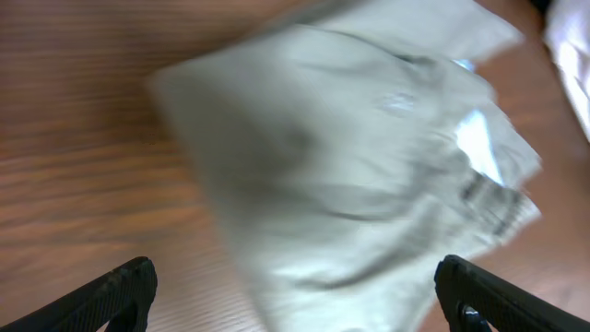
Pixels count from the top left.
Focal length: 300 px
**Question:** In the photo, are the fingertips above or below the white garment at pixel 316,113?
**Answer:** The fingertips appear below the white garment at pixel 316,113 in the photo.

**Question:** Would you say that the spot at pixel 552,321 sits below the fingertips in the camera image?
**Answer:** Yes.

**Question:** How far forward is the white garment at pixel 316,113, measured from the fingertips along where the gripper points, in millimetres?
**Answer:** That'd be 176 millimetres.

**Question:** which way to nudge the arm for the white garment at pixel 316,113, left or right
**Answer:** Right for the white garment at pixel 316,113.

